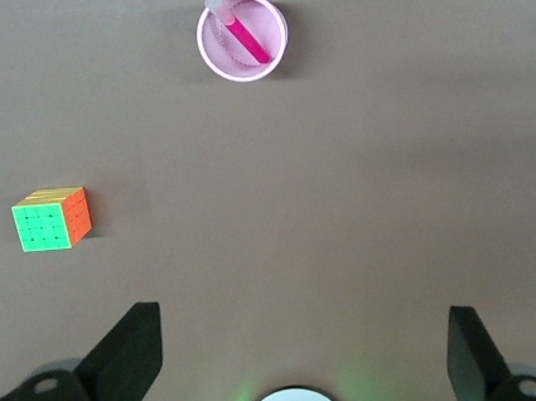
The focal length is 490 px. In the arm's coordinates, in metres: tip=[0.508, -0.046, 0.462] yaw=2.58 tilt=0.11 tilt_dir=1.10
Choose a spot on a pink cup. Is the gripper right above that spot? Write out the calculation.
Pink cup: pixel (221, 61)
Going straight down, the gripper lands at: (323, 125)
Offset right in the image ≈ -0.111 m
Offset up in the image ≈ 0.085 m
Image right, in the arm's axes = (cos(yaw), sin(yaw)) = (cos(2.58), sin(2.58)) = (-0.846, 0.533)
Image up, in the arm's axes = (-sin(yaw), cos(yaw)) = (-0.533, -0.846)
Move = offset right · image right + offset up · image up = -0.111 · (-0.846, 0.533) + 0.085 · (-0.533, -0.846) = (0.049, -0.131) m
Target = tip + move = (0.508, -0.046) + (0.049, -0.131) = (0.557, -0.177) m
Distance to move = √(0.049² + (-0.131)²) = 0.140 m
Lined up (within 0.02 m)? 0.140 ≥ 0.02, so no
